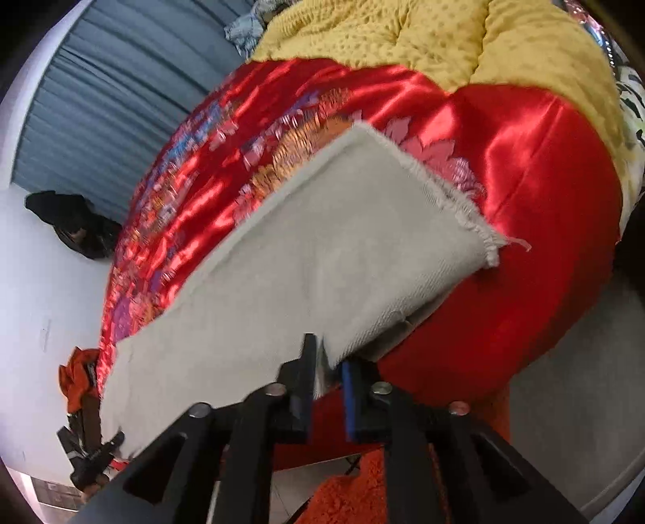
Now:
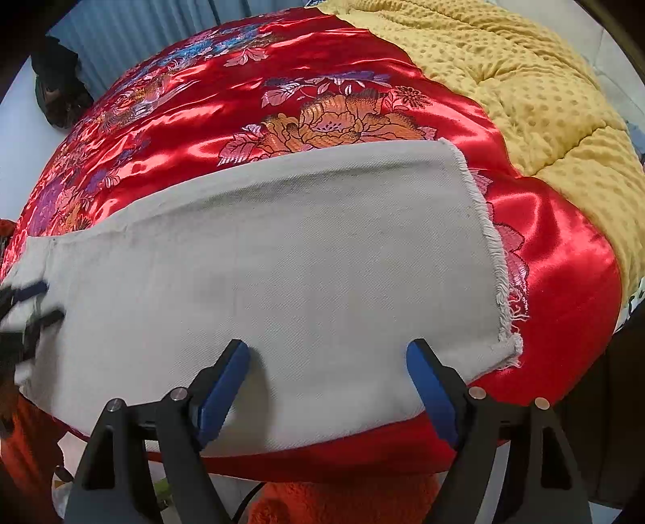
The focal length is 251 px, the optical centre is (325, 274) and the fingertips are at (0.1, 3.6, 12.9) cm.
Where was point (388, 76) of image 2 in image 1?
[320, 91]
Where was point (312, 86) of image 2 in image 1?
[271, 134]
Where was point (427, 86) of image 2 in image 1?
[356, 76]
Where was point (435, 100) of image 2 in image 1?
[362, 85]
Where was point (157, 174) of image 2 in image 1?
[197, 254]
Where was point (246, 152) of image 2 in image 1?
[249, 206]
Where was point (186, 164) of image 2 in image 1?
[214, 236]
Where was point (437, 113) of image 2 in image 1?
[361, 96]
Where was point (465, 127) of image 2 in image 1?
[391, 91]
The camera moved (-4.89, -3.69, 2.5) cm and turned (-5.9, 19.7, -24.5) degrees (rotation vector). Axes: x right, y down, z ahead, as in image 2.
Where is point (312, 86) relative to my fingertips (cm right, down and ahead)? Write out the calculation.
In image 1: (271, 134)
Lens distortion: too large to triangulate
Depth by eye ≈ 19.5 cm
Right of the camera ≈ -1.3 cm
Down from the camera ≈ -18.5 cm
Offset = (right, down, depth) - fingertips = (-1.3, -18.5, 19.5) - (0.1, 3.6, 12.9) = (-1.4, -22.1, 6.6) cm
Between the fingers? no
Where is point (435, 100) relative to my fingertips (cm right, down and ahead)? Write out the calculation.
In image 1: (362, 85)
Lens distortion: noticeable, but triangulation still works here
With the camera's turn undone = (362, 85) rotated by (5.9, -19.7, 24.5) degrees = (361, 68)
Disparity in x = 361 - 435 = -74 px
Pixels from centre = 361 - 325 = 36 px
Depth = (focal length · move right - pixels from centre · move ahead) / disparity = (251 · (-4.89) - 36 · 2.5) / (-74) = (-1227.39 - 90) / (-74) = -1317.39 / (-74) = 17.8 cm
Right of the camera ≈ 10.4 cm
Down from the camera ≈ -16.4 cm
Offset = (right, down, depth) - fingertips = (10.4, -16.4, 17.8) - (0.1, 3.6, 12.9) = (10.3, -20.0, 4.9) cm
Between the fingers? no
